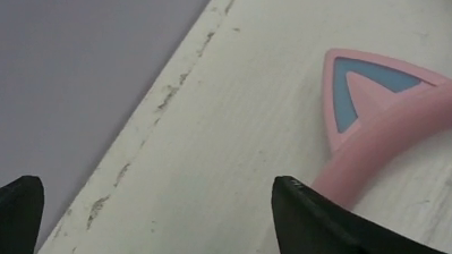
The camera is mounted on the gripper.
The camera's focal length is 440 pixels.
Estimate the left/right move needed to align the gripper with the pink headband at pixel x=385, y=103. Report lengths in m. 0.098 meters right
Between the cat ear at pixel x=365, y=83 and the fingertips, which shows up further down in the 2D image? The fingertips
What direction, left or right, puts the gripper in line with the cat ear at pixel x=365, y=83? Right
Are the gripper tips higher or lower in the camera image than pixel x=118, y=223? Higher
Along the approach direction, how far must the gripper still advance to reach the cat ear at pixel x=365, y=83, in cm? 6.2 centimeters
